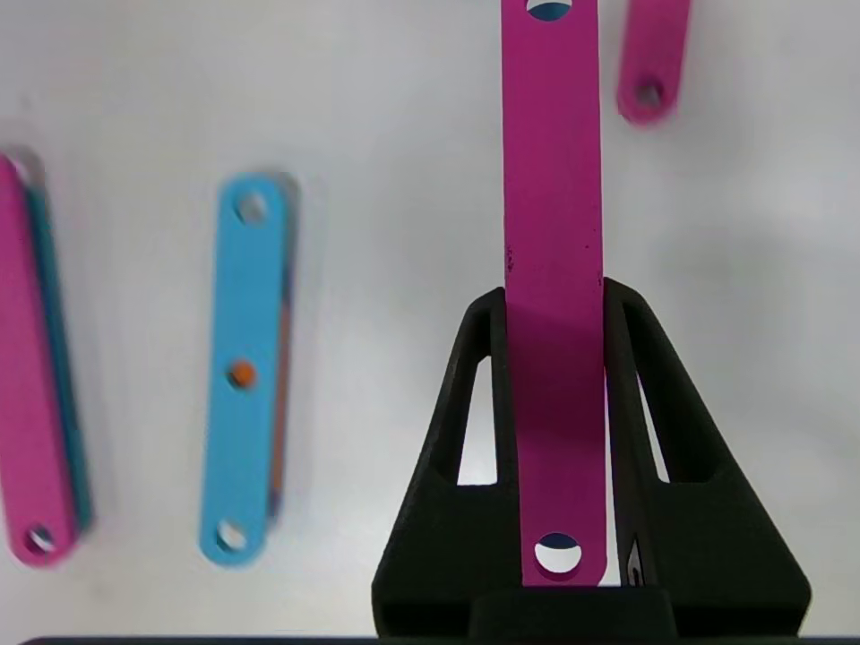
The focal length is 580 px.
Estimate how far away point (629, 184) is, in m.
0.179
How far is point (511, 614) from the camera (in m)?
0.064
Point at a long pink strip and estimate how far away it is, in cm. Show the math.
Location: (652, 38)
Edge pixels: (622, 56), (683, 64)
Size in pixels = sqrt((683 - 622)^2 + (64 - 56)^2) = 62 px
Real size ≈ 1.8 cm
Depth = focal length * real size / size in pixels = 580 * 1.8 / 62 = 16.8 cm
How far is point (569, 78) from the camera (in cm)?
11.5
